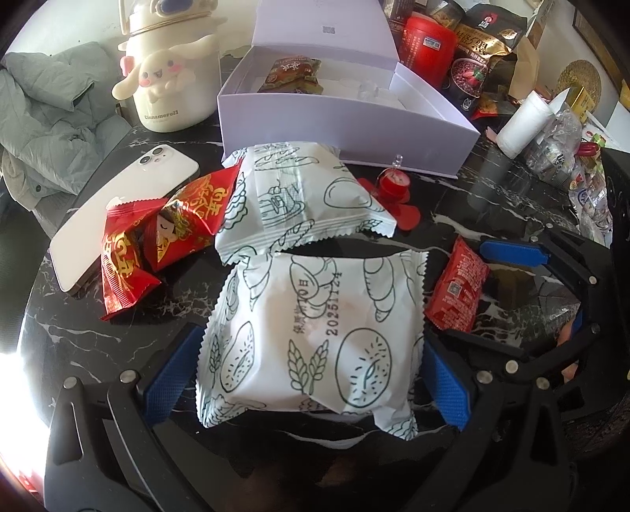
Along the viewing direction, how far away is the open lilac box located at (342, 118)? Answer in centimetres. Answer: Looks like 15.6 cm.
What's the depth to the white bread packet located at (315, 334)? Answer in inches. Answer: Roughly 3.1 in.
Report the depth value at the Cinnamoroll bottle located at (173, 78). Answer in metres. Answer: That's 0.135 m.
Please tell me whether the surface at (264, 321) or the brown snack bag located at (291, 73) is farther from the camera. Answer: The brown snack bag located at (291, 73), by depth.
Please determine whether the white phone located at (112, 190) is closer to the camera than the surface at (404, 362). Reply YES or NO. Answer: NO
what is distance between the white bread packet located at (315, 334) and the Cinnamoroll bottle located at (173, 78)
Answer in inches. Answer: I'd say 8.2 in.
